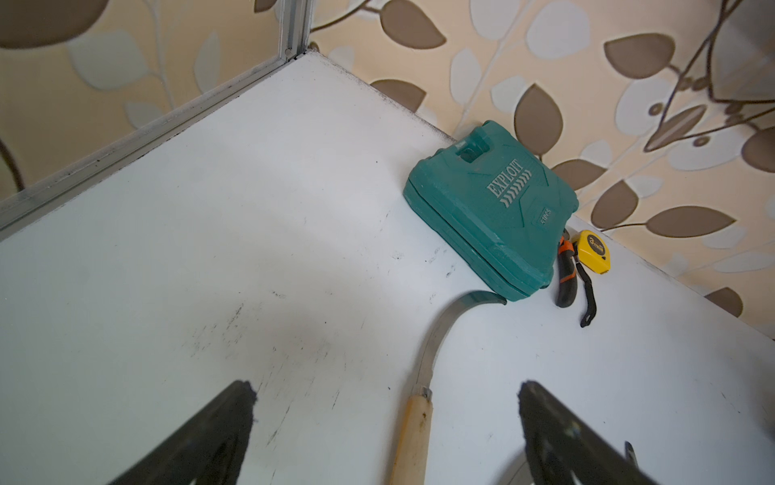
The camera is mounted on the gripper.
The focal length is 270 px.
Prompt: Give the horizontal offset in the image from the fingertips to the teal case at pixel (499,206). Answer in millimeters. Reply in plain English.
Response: Seen from the wrist camera, the teal case at pixel (499,206) is offset from the fingertips by 135 mm right.

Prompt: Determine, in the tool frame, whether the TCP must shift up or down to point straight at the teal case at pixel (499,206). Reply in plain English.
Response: In the gripper frame, pointing straight at the teal case at pixel (499,206) requires the gripper to move down.

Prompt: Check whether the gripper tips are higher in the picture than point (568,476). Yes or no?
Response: Yes.

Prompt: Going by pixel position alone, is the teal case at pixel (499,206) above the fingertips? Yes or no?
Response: Yes.

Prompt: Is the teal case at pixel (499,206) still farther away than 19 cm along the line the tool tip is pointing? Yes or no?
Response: Yes

